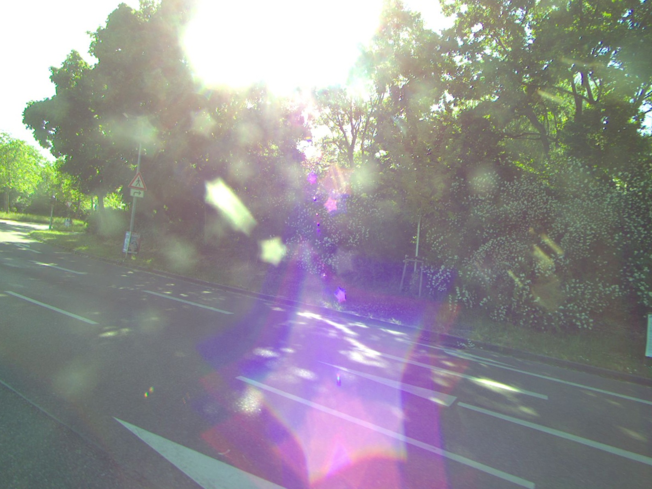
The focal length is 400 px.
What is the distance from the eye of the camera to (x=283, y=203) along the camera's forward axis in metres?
18.1

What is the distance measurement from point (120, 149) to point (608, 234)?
20.1 metres

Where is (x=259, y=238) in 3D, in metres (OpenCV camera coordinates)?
(-2.84, -0.26, 17.08)

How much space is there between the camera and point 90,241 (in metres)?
23.4

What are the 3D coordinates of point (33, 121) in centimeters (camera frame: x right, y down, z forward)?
(-1576, -635, 2157)

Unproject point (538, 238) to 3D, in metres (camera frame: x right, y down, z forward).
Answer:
(6.65, -0.19, 12.73)

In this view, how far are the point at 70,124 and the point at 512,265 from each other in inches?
897

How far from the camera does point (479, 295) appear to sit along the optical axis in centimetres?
1341

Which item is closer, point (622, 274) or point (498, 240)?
point (622, 274)

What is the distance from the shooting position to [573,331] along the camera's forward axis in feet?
35.6

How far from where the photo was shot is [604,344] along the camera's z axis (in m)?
9.76

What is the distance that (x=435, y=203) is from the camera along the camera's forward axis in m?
13.6

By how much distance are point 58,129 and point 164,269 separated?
13.2 m

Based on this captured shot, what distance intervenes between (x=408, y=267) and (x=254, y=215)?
8663 mm

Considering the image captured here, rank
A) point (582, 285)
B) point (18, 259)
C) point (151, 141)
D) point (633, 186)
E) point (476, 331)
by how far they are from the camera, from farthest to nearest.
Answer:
point (151, 141), point (18, 259), point (633, 186), point (582, 285), point (476, 331)

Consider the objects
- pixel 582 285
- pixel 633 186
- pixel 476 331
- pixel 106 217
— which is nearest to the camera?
pixel 476 331

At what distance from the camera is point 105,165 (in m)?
23.7

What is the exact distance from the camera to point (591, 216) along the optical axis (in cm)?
1201

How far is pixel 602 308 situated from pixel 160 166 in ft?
60.8

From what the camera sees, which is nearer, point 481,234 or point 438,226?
point 481,234

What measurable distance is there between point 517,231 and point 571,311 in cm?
384

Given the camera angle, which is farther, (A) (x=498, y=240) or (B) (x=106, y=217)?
(B) (x=106, y=217)

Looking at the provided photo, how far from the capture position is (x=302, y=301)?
11.6 m
